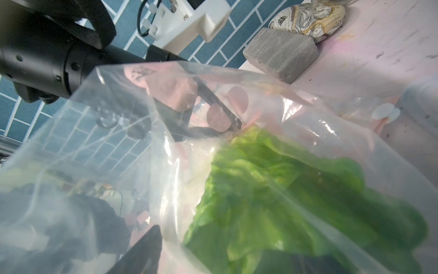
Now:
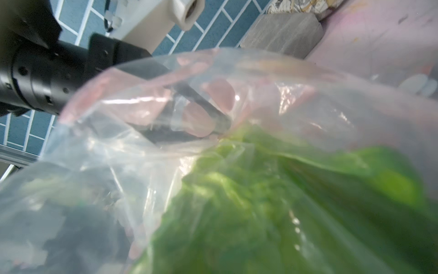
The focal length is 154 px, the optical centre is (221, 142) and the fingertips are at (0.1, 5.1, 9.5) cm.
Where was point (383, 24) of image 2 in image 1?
[365, 56]
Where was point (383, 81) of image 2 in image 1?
[362, 105]
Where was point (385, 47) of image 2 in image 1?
[365, 75]
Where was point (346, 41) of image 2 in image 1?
[336, 64]
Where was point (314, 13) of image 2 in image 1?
[312, 37]
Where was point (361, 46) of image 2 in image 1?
[348, 71]
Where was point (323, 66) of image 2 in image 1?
[317, 84]
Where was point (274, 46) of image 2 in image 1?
[276, 60]
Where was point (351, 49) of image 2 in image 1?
[340, 72]
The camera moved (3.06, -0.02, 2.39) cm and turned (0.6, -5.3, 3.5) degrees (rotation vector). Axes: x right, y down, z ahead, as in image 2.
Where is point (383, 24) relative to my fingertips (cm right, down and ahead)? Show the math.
Match in image 1: (365, 56)
Lens distortion: small
With the camera's turn undone = (365, 56) rotated by (-0.6, 5.3, -3.5) degrees = (387, 40)
Parallax in y = 40 − 24 = 16 px
Pixels from centre = 40 − 142 = -102 px
Depth = (focal length × move down − pixels from centre × move ahead) ÷ parallax = (154 × (-0.02) − (-102) × 2.39) ÷ 16 = (-3.08 − (-243.78)) ÷ 16 = 240.7 ÷ 16 = 15.0 cm
Right of the camera ≈ 15.8 cm
Down from the camera ≈ -10.7 cm
Offset = (right, down, depth) − fingertips = (15.8, -10.7, 15.0) − (0.1, 5.1, 9.5) = (15.7, -15.8, 5.5) cm
Between the fingers? no
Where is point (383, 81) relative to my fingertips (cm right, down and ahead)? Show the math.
Match in image 1: (362, 105)
Lens distortion: small, but non-square pixels can throw off triangulation
Depth by eye ≈ 13.2 cm
Right of the camera ≈ 14.0 cm
Down from the camera ≈ -4.9 cm
Offset = (right, down, depth) − fingertips = (14.0, -4.9, 13.2) − (0.1, 5.1, 9.5) = (13.9, -10.0, 3.7) cm
Between the fingers? no
